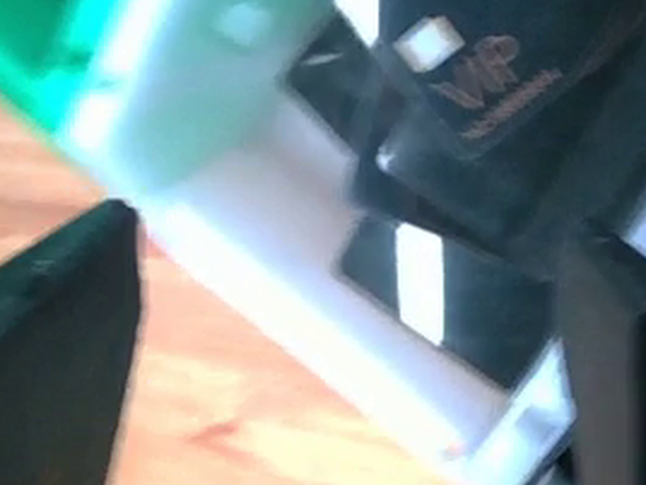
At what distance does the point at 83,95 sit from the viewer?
0.729 feet

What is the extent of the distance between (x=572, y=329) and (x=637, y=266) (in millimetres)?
24

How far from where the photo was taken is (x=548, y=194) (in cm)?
22.7

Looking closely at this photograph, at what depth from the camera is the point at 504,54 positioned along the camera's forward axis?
0.22 meters

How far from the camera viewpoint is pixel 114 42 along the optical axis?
21.5 centimetres

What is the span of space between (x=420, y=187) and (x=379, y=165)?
11 millimetres

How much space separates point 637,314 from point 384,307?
159mm

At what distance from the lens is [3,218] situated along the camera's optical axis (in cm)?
35.8

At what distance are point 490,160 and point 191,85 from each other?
7.0 centimetres

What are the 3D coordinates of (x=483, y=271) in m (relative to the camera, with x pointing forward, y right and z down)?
(0.244, 0.038, 0.006)

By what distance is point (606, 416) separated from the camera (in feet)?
0.37

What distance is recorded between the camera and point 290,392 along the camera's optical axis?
31.9 cm

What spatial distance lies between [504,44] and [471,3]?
0.47 inches

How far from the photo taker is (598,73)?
0.21 m

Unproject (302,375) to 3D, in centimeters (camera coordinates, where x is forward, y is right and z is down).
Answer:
(31.6, -0.5, 3.8)

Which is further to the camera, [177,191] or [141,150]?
[177,191]

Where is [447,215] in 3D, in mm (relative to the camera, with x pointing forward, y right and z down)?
(243, 29, -7)

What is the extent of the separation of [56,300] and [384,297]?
5.84 inches

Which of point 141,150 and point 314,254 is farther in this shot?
point 314,254

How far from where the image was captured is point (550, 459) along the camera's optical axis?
19.5 cm
